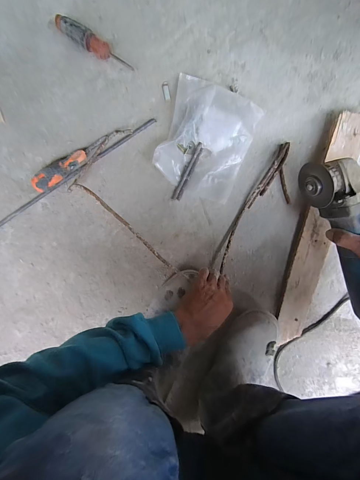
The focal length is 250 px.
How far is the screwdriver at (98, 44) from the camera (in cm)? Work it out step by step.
Edge pixels: (54, 18), (134, 68)
Physical span across the line of sight ≈ 17.6 cm
Span in the image = √((134 - 54)² + (68 - 18)²) = 94 px
Distance from the camera = focal length · physical span / span in the image = 250 · 17.6 / 94 = 46.8 cm
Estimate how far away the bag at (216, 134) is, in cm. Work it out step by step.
Edge pixels: (230, 90), (186, 194)
Physical span across the line of sight ≈ 21.5 cm
Span in the image = √((230 - 186)² + (194 - 90)²) = 113 px
Distance from the camera = focal length · physical span / span in the image = 250 · 21.5 / 113 = 47.6 cm
